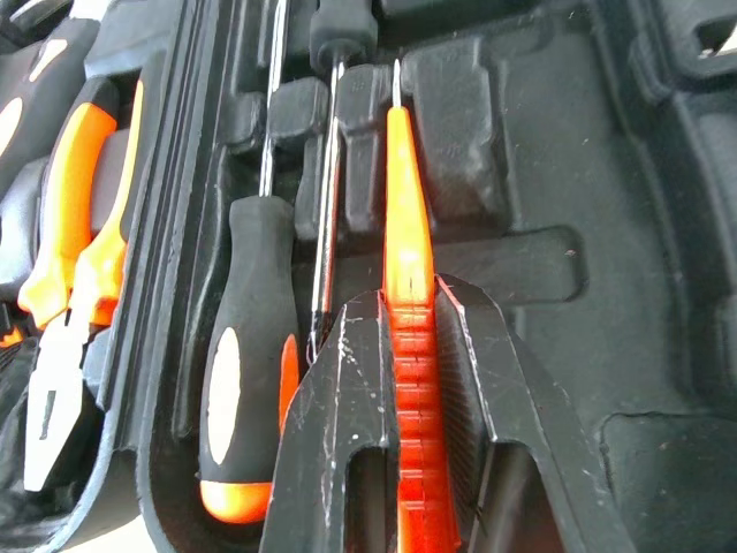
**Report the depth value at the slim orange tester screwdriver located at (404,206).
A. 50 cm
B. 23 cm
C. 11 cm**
C.

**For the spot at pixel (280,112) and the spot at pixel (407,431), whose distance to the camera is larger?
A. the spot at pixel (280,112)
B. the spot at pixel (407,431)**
A.

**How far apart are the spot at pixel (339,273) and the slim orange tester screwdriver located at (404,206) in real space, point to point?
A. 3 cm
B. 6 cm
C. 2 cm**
A.

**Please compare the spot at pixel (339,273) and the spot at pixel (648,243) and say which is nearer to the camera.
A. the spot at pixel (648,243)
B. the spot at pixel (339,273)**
A.

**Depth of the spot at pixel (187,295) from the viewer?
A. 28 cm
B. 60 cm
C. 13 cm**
C.

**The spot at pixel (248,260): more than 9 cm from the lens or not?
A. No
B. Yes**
B.

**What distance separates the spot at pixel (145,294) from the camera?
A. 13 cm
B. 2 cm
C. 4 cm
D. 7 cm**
A.

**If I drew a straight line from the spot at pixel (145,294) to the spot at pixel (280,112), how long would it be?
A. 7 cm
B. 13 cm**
A.

